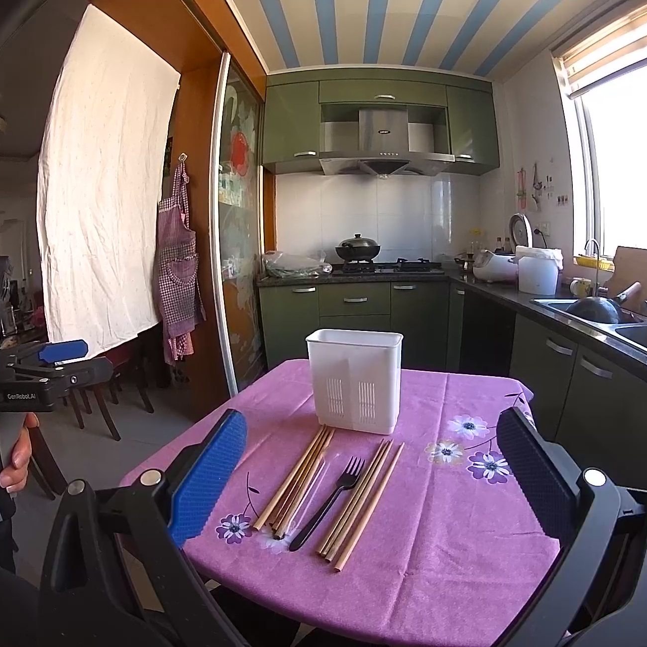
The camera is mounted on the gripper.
30 centimetres of clearance, enough for the white box at (355, 367)? (yes/no)
=> yes
Say the depth of the silver hood.
=> approximately 182.9 centimetres
Tell me how far into the scene the pink cloth at (451, 553) sits, measured from the camera.
=> approximately 25.5 centimetres
